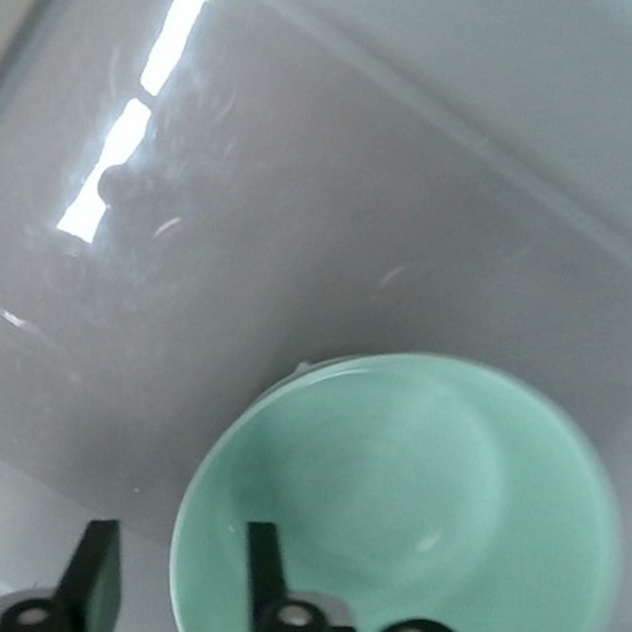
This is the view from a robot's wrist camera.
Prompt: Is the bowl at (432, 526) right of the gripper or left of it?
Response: right

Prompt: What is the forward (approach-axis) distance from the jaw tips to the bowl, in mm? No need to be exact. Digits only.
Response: 62

